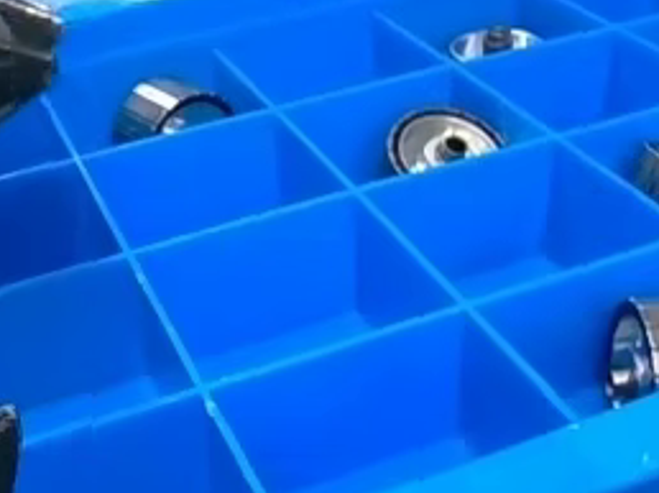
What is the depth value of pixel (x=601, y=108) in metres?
0.316 m
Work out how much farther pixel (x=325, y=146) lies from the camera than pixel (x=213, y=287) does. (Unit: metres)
0.050 m
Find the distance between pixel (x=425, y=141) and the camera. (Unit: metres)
0.274 m
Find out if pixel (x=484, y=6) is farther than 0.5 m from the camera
no
